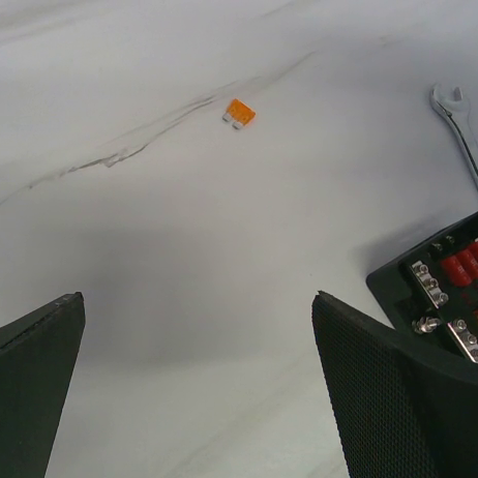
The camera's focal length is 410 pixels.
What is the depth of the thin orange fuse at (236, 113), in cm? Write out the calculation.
Physical size ~ 1.8 cm
Endpoints: (228, 108), (248, 121)
Size in pixels = sqrt((248 - 228)**2 + (121 - 108)**2) = 24 px
Distance = focal length * physical size / size in pixels = 410 * 1.8 / 24 = 30.8 cm
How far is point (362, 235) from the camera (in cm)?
27.8
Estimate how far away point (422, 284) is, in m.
0.245
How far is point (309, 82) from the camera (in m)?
0.313
